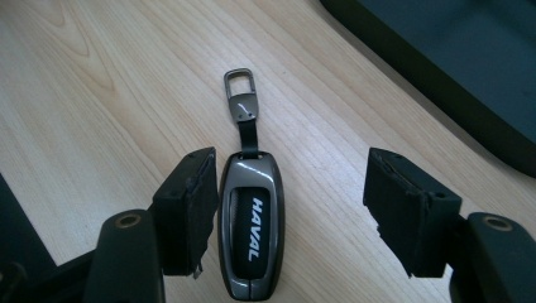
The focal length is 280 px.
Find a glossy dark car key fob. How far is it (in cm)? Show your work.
Location: (252, 206)
Edge pixels: (221, 184), (281, 184)
Span in the image = 281 − 221 = 60 px
True span ≈ 3.6 cm
Distance from the camera = focal length × true span ÷ span in the image = 280 × 3.6 ÷ 60 = 16.8 cm
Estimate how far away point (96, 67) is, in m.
0.21
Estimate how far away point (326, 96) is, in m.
0.20
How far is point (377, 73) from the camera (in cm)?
20.1
